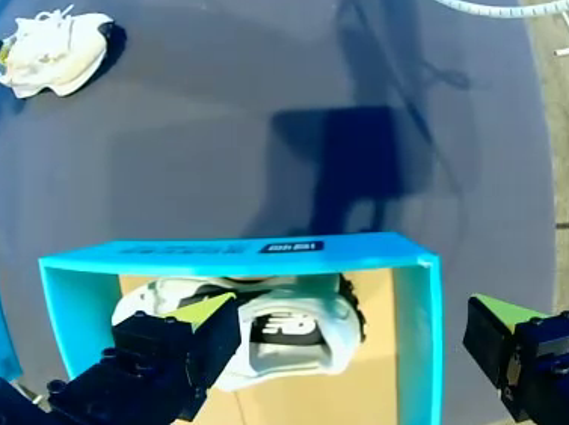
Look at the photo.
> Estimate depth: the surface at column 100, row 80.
39.0 cm
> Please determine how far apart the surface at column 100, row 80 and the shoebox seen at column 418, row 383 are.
54.9 cm
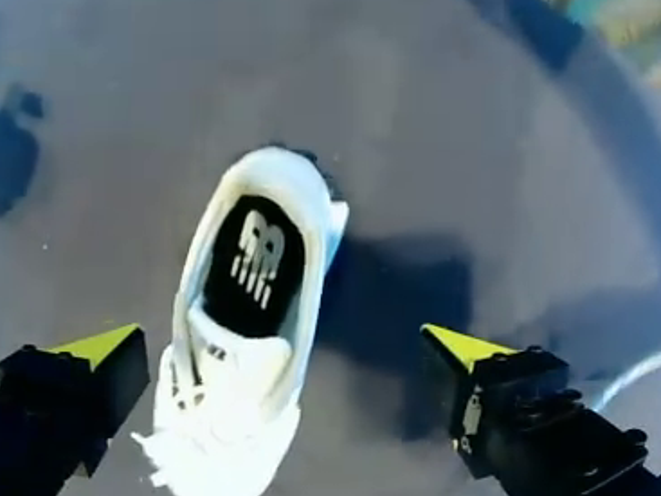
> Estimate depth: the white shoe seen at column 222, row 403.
20.4 cm
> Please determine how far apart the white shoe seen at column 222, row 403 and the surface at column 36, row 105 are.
30.7 cm
